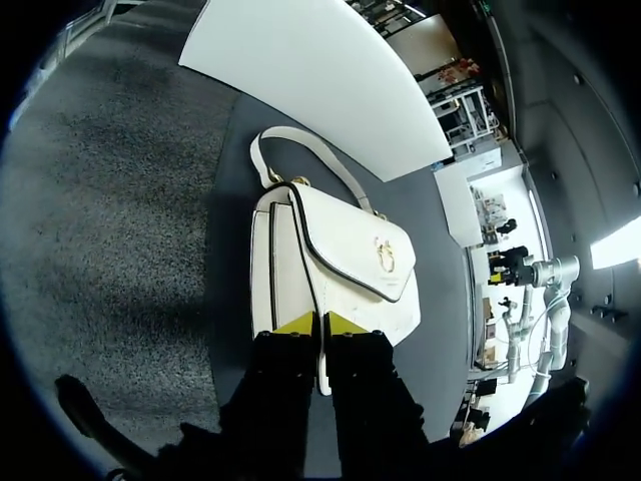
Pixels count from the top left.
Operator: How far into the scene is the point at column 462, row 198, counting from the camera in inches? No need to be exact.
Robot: 30 inches
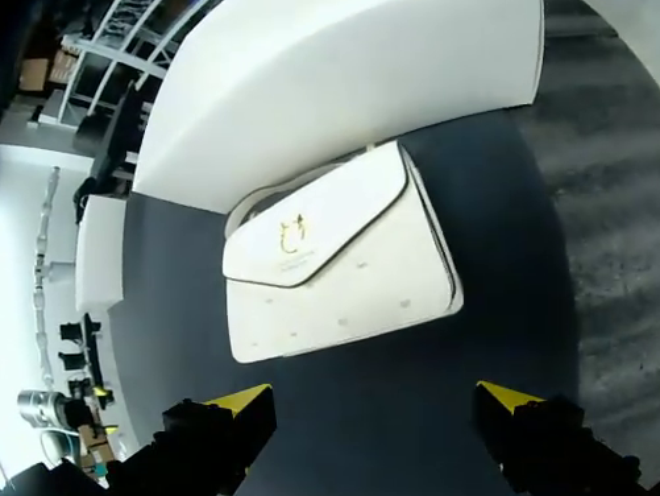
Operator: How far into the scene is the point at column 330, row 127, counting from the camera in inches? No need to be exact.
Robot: 9 inches
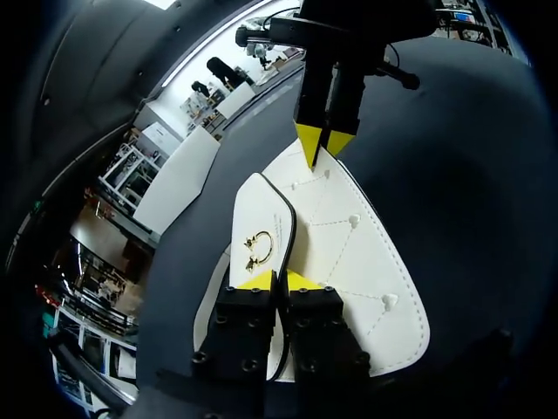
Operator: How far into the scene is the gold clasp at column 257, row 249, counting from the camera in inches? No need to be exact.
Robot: 6 inches
